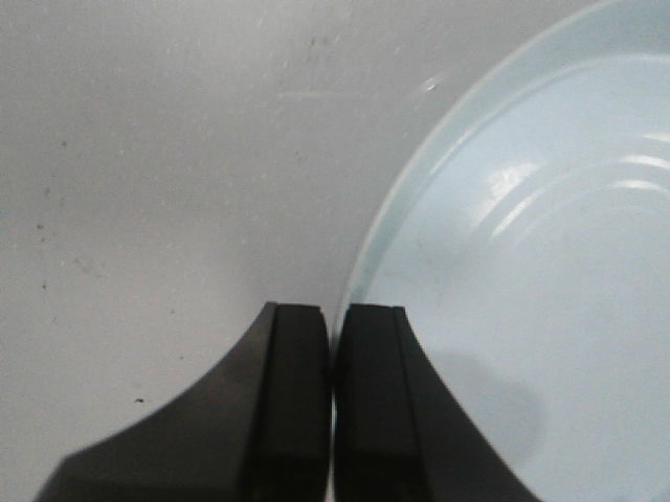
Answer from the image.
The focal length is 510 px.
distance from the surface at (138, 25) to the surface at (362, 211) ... 9.2 centimetres
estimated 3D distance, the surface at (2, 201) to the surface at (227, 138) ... 8.0 centimetres
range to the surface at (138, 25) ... 16.2 centimetres
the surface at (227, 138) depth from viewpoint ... 17.0 centimetres
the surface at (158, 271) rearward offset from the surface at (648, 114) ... 2.5 centimetres
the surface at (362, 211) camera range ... 17.4 centimetres
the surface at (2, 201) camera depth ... 17.5 centimetres
